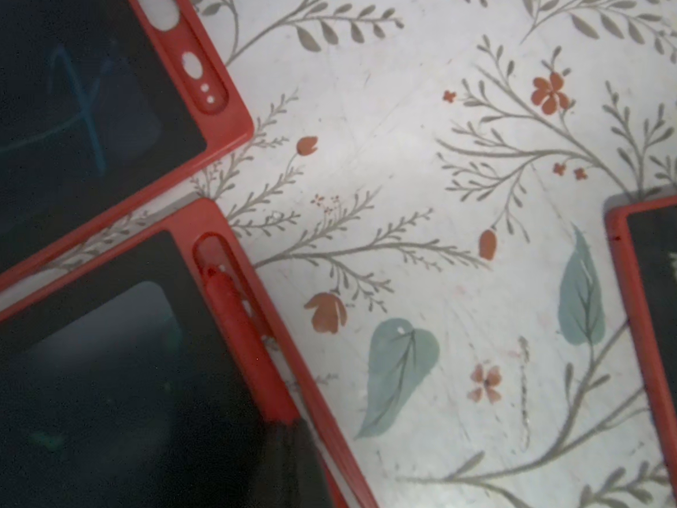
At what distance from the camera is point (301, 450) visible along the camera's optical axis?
0.281 feet

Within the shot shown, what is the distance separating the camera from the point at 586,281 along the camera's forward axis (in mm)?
129

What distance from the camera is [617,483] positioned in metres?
0.127

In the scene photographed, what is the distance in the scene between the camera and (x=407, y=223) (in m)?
0.120

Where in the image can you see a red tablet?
[1,413]

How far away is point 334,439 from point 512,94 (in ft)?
0.363

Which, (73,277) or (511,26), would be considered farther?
(511,26)

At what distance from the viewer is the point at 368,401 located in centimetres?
11.5

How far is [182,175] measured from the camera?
0.105 meters

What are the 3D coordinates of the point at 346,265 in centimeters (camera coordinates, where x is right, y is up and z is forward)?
(0.2, -0.3, 11.6)

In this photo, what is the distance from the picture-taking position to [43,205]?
0.321 ft

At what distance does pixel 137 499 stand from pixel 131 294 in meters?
0.049

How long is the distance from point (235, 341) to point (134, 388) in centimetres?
3.0

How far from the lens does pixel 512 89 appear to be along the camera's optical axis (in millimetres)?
128

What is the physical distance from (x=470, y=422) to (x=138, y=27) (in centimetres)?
14.4

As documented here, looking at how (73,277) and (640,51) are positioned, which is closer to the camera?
(73,277)

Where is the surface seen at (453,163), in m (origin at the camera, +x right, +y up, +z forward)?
(0.034, 0.026, 0.123)

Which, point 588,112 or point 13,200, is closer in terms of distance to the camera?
point 13,200
